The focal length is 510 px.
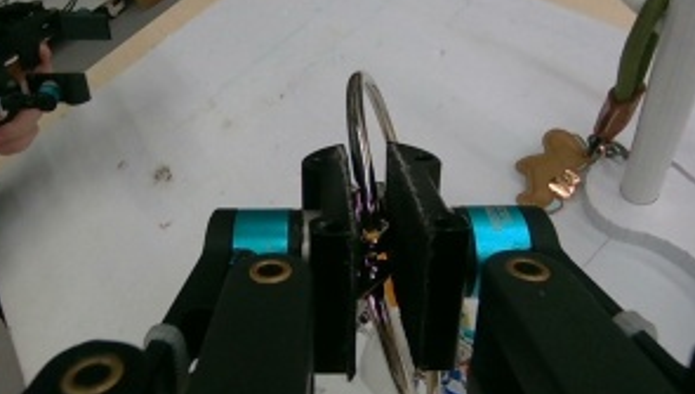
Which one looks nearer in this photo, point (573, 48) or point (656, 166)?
point (656, 166)

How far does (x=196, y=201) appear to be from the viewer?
0.415m

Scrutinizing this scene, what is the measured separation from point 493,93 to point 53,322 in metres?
0.384

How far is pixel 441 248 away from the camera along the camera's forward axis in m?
0.080

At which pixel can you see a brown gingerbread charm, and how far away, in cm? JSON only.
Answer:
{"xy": [554, 175], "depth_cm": 33.4}

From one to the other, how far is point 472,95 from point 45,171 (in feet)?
1.343

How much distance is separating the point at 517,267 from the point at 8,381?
1392 millimetres

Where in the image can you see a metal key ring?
(361, 119)

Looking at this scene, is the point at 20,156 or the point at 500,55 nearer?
the point at 500,55

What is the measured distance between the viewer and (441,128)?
1.283 feet

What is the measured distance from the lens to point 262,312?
61 mm

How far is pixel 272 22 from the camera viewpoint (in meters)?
0.519

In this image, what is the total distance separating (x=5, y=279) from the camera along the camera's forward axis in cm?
42.7

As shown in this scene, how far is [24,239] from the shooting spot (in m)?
0.446

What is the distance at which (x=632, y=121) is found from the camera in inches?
13.94

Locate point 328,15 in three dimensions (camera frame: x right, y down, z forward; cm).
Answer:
(-1.9, -18.1, 50.1)

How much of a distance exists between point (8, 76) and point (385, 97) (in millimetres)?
281

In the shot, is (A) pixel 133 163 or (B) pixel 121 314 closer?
(B) pixel 121 314

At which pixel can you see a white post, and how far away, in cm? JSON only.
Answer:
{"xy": [693, 38], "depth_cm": 20.8}

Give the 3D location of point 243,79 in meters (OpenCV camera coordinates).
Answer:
(-0.100, -0.114, 0.483)
